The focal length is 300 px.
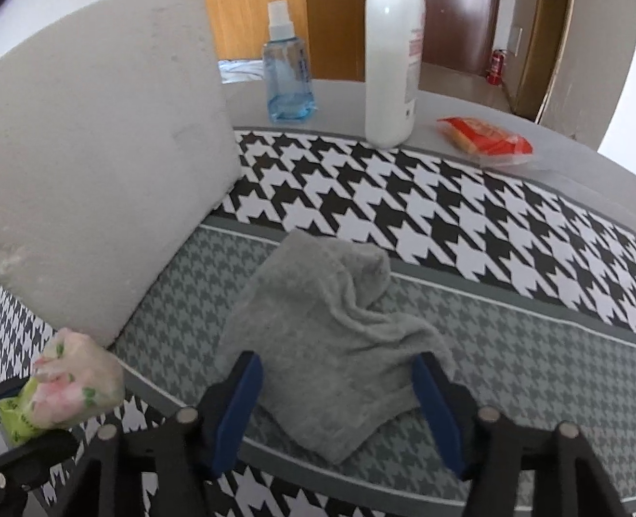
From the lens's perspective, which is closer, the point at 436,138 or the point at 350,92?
the point at 436,138

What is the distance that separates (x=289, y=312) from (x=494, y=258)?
121 mm

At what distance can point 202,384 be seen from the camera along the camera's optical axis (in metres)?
0.123

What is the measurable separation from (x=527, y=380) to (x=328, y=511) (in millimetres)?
109

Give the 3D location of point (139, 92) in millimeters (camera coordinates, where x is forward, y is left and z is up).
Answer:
(108, 89, 83)

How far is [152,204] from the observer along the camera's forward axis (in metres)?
0.146

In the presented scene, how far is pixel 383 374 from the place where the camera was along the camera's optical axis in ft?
0.376

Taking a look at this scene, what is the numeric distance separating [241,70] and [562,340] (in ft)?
4.640

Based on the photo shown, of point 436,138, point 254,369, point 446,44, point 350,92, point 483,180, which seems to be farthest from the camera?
point 446,44

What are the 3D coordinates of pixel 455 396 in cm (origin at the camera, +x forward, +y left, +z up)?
(7.7, -4.3, -4.3)

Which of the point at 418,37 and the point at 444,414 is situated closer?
the point at 444,414

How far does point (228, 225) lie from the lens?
0.186 m

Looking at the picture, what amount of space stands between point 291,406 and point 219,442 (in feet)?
0.170

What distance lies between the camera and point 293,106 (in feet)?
0.854

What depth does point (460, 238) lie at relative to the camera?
0.536 ft

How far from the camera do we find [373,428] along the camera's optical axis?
0.338 ft

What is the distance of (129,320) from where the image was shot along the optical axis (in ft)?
0.486
